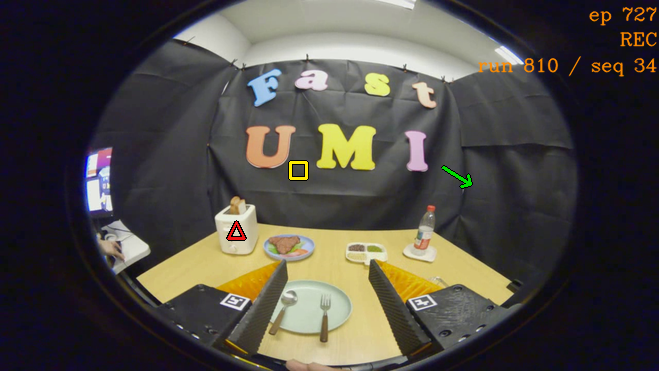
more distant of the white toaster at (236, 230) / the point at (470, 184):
The point at (470, 184)
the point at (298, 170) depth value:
99 centimeters
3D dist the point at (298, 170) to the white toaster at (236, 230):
61 centimeters
